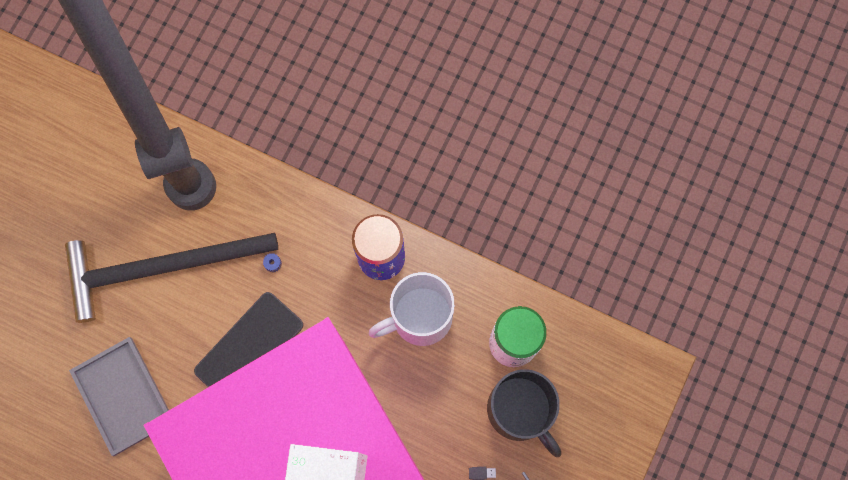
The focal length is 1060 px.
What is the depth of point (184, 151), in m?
1.309
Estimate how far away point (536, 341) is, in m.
1.321
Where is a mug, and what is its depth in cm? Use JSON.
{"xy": [419, 310], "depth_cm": 144.9}
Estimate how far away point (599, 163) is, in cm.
237.3
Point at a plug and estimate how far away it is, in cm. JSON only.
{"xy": [481, 473], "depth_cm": 139.7}
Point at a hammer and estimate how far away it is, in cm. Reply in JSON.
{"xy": [149, 267], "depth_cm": 144.3}
